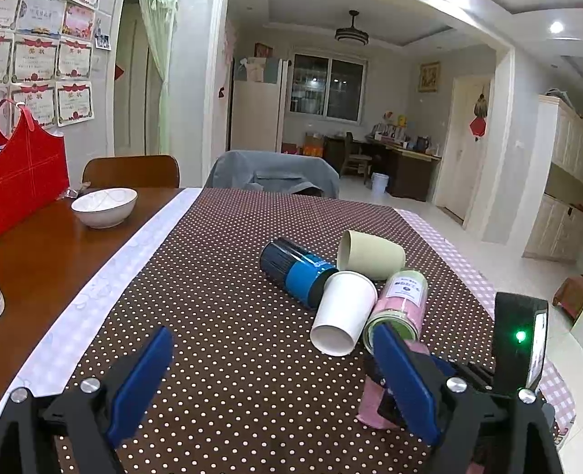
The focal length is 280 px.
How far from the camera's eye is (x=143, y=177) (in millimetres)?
923

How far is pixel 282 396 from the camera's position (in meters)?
0.244

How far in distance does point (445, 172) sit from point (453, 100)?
1.109 metres

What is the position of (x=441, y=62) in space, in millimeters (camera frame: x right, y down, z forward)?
(2450, -2813, 3374)

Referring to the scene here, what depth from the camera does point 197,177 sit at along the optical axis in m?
2.401

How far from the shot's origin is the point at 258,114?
3.605 meters

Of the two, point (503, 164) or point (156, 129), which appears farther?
point (503, 164)

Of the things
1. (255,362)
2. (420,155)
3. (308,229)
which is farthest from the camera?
(420,155)

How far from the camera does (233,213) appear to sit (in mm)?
661

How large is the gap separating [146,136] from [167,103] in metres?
0.339

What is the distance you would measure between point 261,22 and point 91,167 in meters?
4.100

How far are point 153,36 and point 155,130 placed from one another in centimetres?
84.7

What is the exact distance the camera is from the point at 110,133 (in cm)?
127.3

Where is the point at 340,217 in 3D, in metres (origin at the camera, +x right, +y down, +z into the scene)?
(0.129, -0.051, 0.728)

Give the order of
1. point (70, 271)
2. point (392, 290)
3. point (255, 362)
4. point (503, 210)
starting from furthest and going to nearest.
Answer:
point (503, 210), point (70, 271), point (392, 290), point (255, 362)

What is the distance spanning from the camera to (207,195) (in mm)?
767

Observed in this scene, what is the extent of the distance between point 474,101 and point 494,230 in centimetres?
182.9

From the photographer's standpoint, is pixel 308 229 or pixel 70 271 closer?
pixel 70 271

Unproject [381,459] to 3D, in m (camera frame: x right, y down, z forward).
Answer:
(0.086, 0.198, 0.184)

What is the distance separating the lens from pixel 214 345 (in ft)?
0.971

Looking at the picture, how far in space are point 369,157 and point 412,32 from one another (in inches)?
90.59

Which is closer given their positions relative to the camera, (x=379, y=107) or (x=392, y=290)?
(x=392, y=290)

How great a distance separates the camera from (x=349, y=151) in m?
4.447
